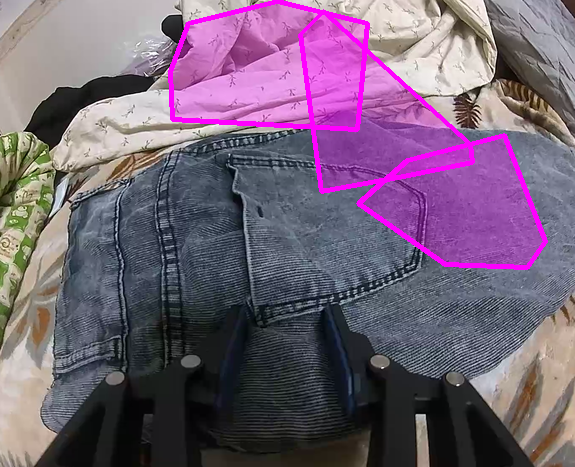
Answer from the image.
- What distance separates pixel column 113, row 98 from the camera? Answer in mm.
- 285 mm
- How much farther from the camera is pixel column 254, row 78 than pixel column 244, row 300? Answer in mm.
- 214 mm
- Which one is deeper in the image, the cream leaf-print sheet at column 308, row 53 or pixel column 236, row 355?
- the cream leaf-print sheet at column 308, row 53
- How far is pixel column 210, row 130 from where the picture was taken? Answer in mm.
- 292 mm
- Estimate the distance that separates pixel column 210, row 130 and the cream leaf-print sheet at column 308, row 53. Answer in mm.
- 201 mm
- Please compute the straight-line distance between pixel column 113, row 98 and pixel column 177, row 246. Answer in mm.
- 332 mm
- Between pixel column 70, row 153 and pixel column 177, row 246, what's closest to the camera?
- pixel column 177, row 246
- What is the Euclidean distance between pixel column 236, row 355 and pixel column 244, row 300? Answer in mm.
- 31 mm
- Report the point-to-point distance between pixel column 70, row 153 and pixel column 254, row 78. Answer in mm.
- 294 mm
